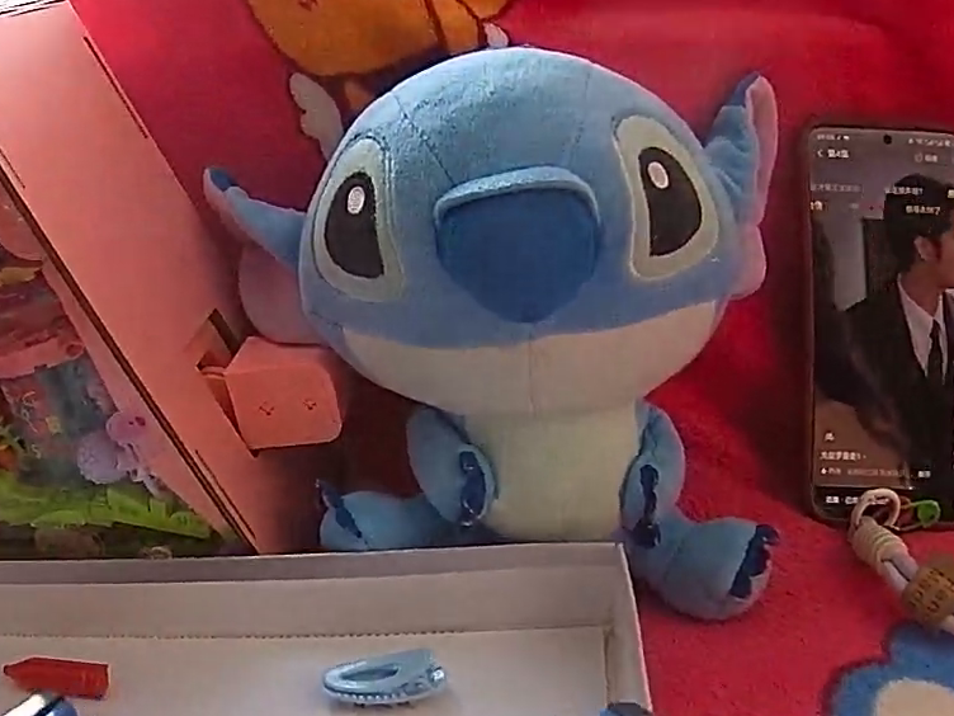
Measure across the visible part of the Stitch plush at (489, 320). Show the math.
Actual span: about 15.9 cm
Opposite edges: (489, 538), (491, 50)
Apparent span = sqrt((491 - 489)^2 + (538 - 50)^2) = 488 px
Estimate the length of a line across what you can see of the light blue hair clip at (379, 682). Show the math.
Actual span: about 3.8 cm
Opposite edges: (327, 694), (444, 668)
Apparent span = sqrt((444 - 327)^2 + (694 - 668)^2) = 120 px
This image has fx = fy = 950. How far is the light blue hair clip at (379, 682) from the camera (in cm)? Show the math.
Depth = focal length * actual span / apparent span = 950 * 3.8 / 120 = 30.1 cm
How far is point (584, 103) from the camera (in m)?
0.263
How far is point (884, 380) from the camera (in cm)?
33.2
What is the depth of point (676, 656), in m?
0.293
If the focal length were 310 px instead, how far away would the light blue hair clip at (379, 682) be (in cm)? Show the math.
Depth = focal length * actual span / apparent span = 310 * 3.8 / 120 = 9.8 cm
